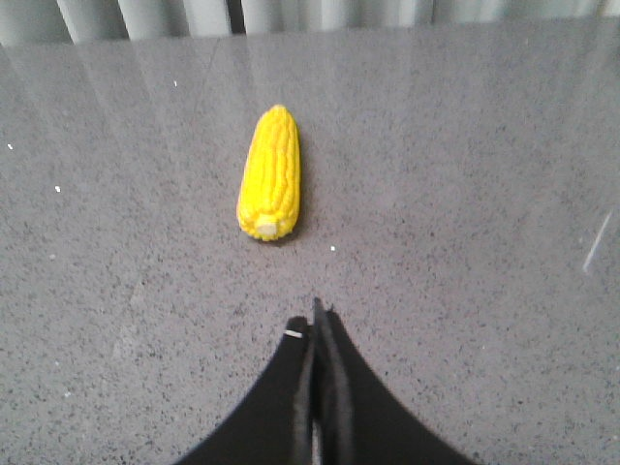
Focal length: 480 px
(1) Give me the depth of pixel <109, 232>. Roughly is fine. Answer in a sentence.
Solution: The camera is separated from pixel <109, 232> by 16 inches.
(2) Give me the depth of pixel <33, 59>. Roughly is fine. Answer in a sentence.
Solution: The camera is separated from pixel <33, 59> by 26 inches.
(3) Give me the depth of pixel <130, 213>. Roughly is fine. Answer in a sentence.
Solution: The camera is separated from pixel <130, 213> by 17 inches.
